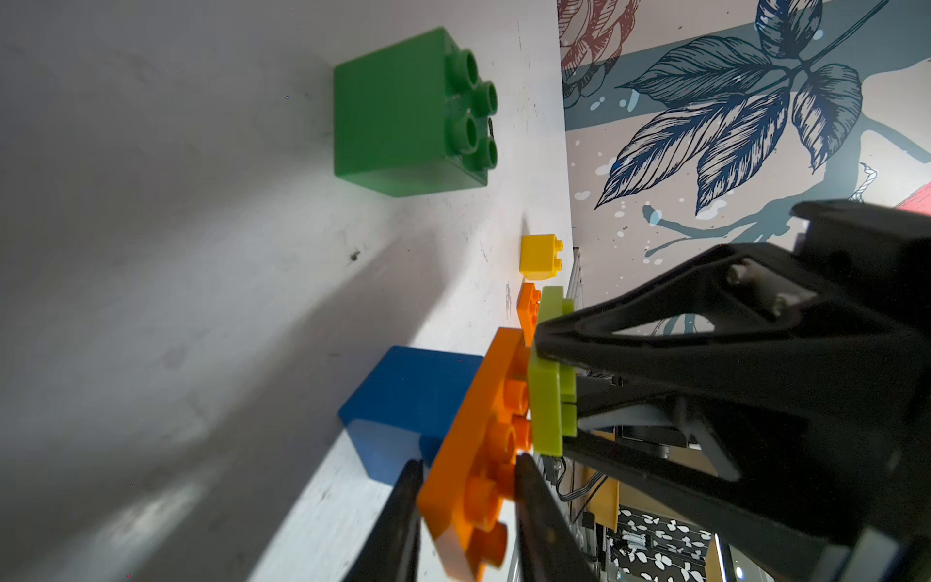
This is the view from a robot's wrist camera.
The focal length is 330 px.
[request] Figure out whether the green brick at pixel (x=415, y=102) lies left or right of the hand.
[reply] left
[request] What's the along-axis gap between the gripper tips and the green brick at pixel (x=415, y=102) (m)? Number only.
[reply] 0.036
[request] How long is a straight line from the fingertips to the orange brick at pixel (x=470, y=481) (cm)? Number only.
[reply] 2.3
